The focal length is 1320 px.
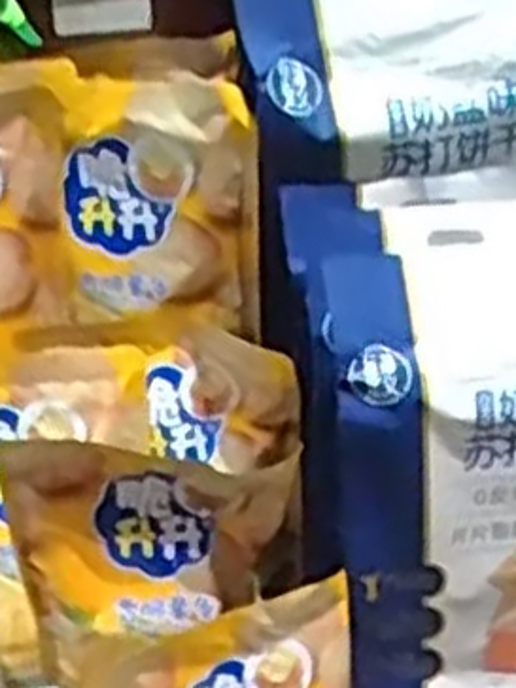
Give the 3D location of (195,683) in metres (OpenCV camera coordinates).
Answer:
(-0.041, 0.223, 0.855)

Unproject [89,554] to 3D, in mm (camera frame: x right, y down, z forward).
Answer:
(-112, 141, 878)

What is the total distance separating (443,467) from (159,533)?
0.640 ft

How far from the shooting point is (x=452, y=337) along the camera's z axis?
0.851 m

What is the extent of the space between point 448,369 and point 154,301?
0.797ft

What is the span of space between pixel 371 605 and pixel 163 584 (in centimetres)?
14.5

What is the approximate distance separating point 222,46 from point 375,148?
6.21 inches

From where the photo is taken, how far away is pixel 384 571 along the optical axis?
89.1 centimetres

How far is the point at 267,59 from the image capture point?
914 mm

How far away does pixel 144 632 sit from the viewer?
87.8cm

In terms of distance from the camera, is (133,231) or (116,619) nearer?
(116,619)

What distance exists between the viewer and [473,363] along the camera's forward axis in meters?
0.849

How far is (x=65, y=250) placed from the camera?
0.978 m

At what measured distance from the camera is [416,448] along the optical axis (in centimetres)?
85.0

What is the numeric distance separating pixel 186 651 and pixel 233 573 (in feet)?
0.273

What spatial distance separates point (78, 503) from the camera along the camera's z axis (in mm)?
864

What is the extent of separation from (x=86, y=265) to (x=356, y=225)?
21.4 cm

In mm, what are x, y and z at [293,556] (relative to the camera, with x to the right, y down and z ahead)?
(28, 168, 1030)

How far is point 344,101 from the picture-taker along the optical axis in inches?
36.42
